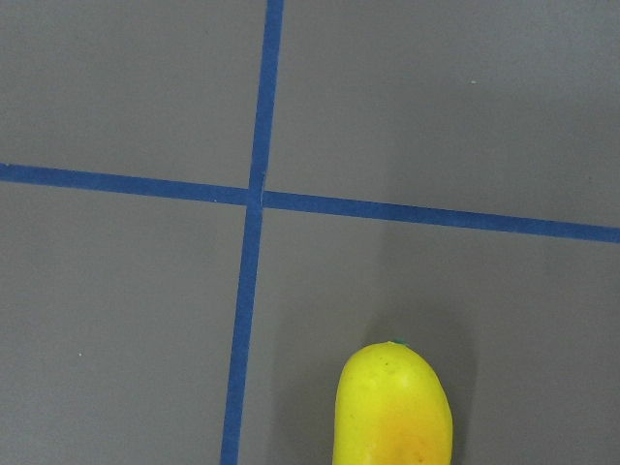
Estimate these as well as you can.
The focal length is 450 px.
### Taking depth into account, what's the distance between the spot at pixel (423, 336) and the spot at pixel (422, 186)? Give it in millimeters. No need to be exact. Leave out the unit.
91

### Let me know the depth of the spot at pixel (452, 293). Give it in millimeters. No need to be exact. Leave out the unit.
273

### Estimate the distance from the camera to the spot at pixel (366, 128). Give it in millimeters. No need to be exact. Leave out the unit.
268

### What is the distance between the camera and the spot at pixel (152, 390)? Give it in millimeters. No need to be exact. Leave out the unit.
259

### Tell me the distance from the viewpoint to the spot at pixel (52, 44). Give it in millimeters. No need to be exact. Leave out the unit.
252

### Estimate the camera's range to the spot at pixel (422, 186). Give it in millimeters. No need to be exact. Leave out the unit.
271

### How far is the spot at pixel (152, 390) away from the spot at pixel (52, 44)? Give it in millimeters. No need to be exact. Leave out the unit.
205

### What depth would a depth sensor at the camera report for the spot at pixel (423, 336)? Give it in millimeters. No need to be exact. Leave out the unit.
272

